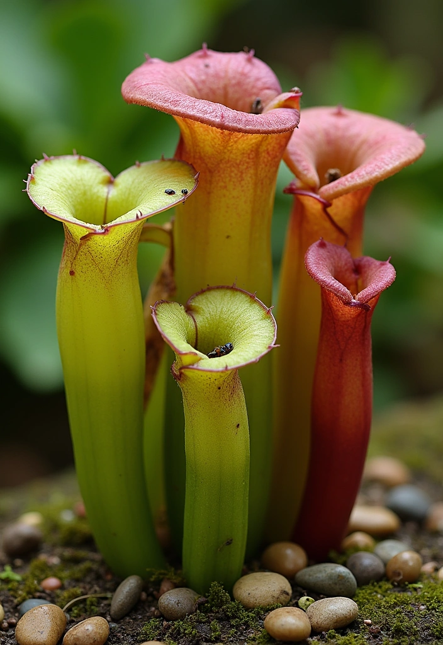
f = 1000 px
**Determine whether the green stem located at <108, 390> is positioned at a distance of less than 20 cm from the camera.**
No.

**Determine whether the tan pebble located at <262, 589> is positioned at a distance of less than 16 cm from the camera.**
No.

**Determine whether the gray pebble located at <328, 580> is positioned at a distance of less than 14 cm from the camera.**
No.

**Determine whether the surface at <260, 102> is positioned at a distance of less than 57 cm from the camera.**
Yes.

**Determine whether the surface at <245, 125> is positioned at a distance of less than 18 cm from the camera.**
No.

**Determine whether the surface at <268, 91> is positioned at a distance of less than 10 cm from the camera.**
No.

